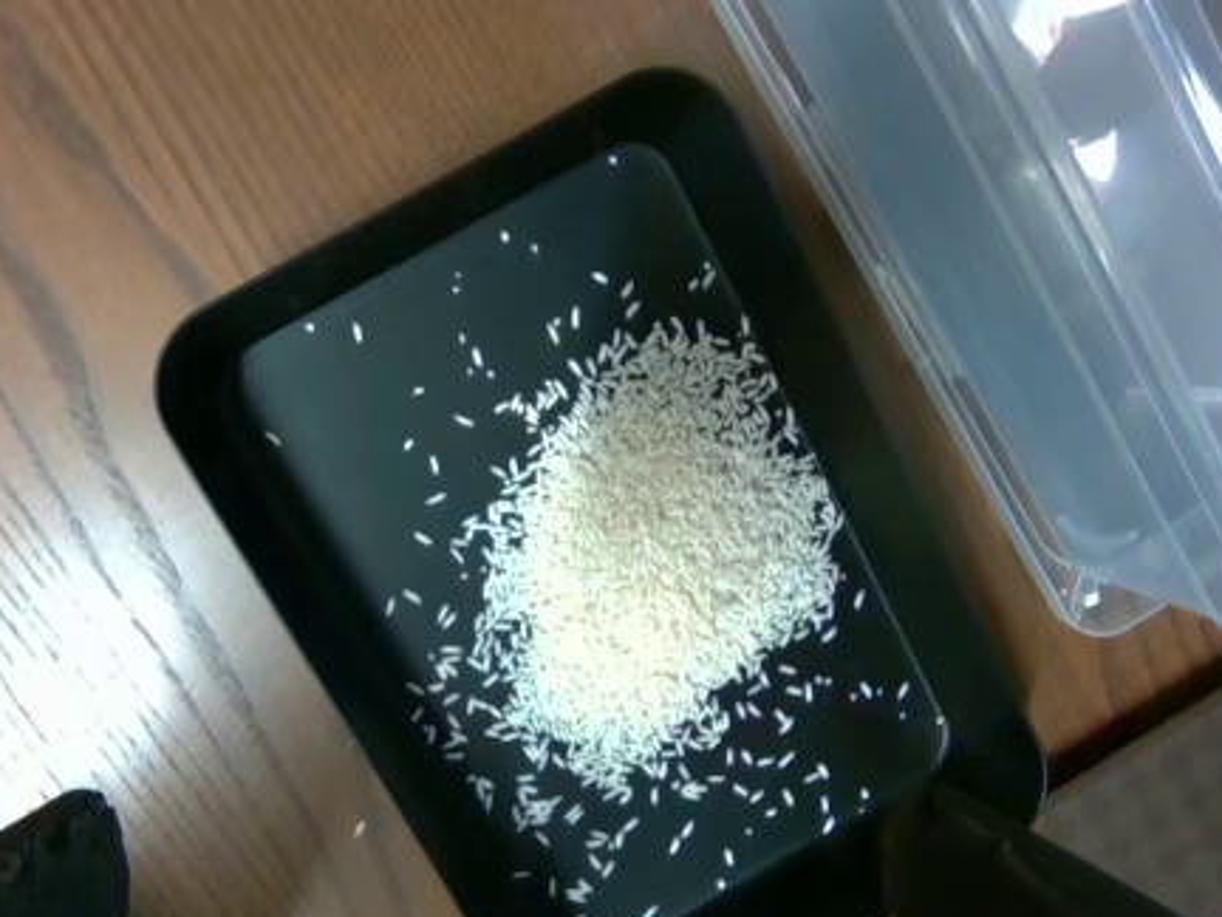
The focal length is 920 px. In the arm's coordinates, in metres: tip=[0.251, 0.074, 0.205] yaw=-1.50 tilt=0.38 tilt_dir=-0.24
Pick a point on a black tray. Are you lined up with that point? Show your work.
Black tray: at (626, 188)
Going straight down, the gripper lands at: (417, 547)
Error right in the picture ≈ 0.067 m
Error up in the picture ≈ 0.118 m
Picture right, in the arm's axes = (cos(yaw), sin(yaw)) = (cos(-1.50), sin(-1.50)) = (0.071, -0.997)
Picture up, in the arm's axes = (-sin(yaw), cos(yaw)) = (0.997, 0.071)
Move = error right × picture right + error up × picture up = 0.067 × (0.071, -0.997) + 0.118 × (0.997, 0.071) = (0.122, -0.058) m
New position = tip + move = (0.251, 0.074) + (0.122, -0.058) = (0.373, 0.016) m
Length of the move = √(0.122² + (-0.058)²) = 0.135 m
Lined up (within 0.02 m)? 0.135 ≥ 0.02, so no
